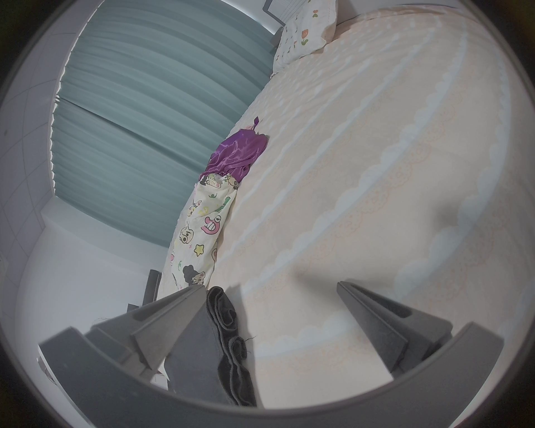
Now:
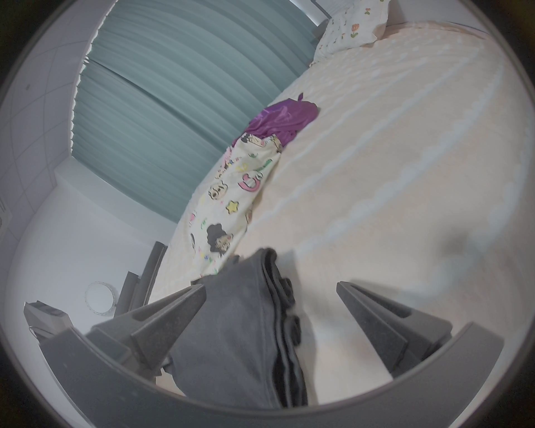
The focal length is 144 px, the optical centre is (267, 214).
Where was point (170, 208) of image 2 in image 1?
[159, 234]
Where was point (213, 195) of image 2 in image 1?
[183, 239]
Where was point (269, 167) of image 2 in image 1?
[227, 205]
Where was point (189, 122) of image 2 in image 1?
[164, 149]
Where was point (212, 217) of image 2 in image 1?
[185, 259]
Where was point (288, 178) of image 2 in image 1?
[240, 219]
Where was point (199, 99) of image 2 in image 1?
[170, 125]
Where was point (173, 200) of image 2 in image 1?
[161, 226]
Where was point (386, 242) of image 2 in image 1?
[295, 290]
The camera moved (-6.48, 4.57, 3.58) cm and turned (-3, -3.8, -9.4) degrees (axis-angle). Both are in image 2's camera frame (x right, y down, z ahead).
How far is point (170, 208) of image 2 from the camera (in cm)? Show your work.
In image 1: (159, 234)
Lens distortion: too large to triangulate
Depth ≈ 212.4 cm
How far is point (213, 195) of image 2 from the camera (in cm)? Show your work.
In image 1: (183, 239)
Lens distortion: too large to triangulate
Depth ≈ 25.9 cm
